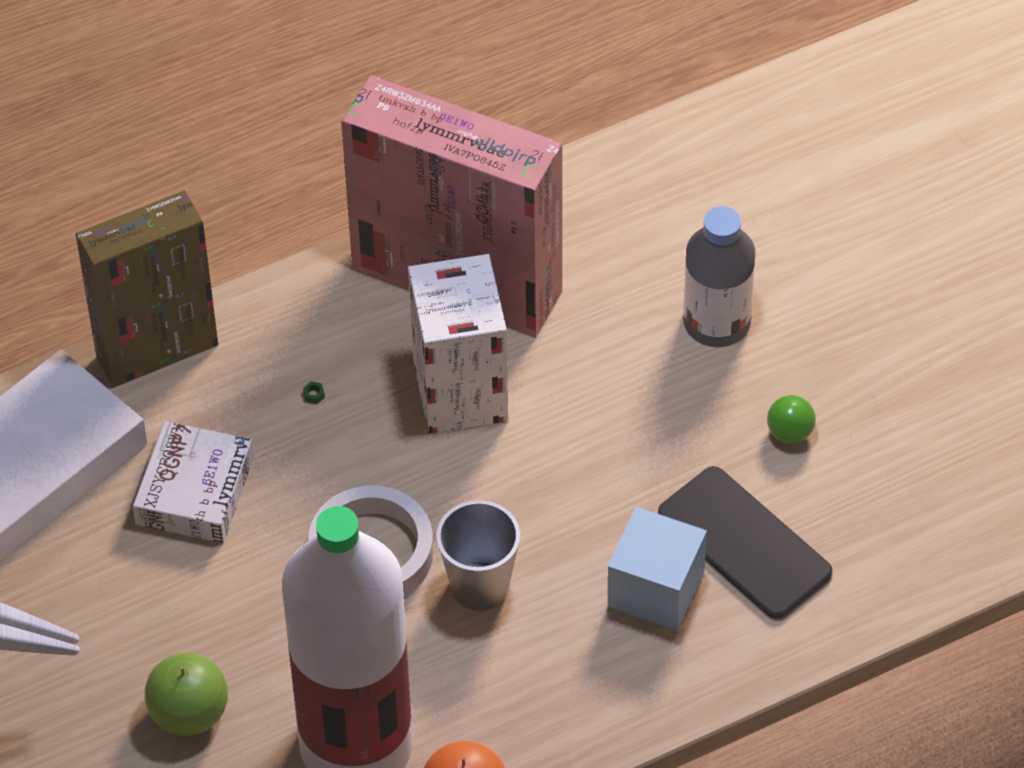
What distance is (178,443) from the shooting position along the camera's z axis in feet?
10.398

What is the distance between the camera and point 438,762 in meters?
2.964

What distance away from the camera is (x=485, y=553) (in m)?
3.120

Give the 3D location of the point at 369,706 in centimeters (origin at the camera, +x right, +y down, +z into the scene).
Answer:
(-10.6, 24.0, 291.5)

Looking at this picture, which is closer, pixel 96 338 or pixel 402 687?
pixel 402 687

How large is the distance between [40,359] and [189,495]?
0.206 meters

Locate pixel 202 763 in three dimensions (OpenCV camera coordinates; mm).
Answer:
(-239, 293, 3031)

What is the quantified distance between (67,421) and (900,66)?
80.3 cm

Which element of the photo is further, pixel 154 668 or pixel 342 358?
pixel 342 358

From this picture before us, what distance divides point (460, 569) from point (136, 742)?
28.5 centimetres

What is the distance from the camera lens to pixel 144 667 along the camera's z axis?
3081mm

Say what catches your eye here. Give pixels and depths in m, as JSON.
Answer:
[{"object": "box", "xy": [459, 343], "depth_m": 3.110}]

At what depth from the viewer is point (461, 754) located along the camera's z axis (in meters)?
2.963

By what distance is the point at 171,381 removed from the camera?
3239mm

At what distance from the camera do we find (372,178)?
3.183m

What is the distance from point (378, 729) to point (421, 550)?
0.690ft

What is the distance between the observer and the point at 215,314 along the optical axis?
327.8cm

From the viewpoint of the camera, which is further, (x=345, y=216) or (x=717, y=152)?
(x=345, y=216)
